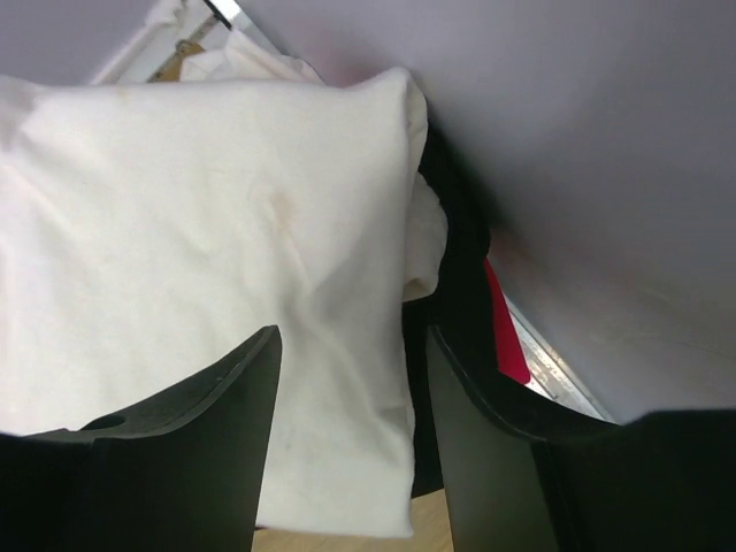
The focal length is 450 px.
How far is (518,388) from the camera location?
9.2 cm

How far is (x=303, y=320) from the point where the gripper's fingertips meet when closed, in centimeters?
2.8

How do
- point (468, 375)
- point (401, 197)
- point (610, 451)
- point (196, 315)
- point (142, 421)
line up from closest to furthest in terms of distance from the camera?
point (610, 451)
point (142, 421)
point (468, 375)
point (401, 197)
point (196, 315)

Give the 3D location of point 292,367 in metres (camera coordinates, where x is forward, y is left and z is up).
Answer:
(0.170, 0.030, -0.034)

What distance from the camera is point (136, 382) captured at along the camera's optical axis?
189mm

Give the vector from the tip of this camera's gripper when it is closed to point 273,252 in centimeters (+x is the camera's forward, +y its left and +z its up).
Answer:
(2.1, 3.1, 2.9)

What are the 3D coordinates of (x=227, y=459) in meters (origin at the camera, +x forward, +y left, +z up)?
(0.094, 0.030, -0.038)

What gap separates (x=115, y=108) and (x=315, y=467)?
0.538 ft

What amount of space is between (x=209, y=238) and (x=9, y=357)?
0.11 meters

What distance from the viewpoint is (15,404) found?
0.20m

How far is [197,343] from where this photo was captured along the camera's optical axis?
18.1 cm

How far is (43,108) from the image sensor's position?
19.0 centimetres

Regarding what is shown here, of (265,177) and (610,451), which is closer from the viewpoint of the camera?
(610,451)

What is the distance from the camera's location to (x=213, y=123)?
0.17 metres

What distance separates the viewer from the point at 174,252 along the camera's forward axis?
0.599ft

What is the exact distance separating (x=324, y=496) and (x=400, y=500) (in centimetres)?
3.0

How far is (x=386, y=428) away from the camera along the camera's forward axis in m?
0.17

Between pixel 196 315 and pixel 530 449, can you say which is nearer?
pixel 530 449

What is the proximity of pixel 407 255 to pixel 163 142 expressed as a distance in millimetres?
107

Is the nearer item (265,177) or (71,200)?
(265,177)

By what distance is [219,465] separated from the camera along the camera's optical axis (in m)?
0.09

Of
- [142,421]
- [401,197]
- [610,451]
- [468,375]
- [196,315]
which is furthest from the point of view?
[196,315]

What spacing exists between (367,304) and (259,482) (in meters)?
0.07

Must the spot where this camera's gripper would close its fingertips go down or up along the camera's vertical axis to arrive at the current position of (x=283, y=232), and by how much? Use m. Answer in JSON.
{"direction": "up", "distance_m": 0.037}

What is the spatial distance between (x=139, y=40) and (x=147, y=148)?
0.20 metres

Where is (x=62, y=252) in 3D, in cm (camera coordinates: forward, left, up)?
(19.3, 13.4, 1.1)

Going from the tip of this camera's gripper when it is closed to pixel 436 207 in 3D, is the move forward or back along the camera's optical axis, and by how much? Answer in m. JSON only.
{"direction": "forward", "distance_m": 0.026}
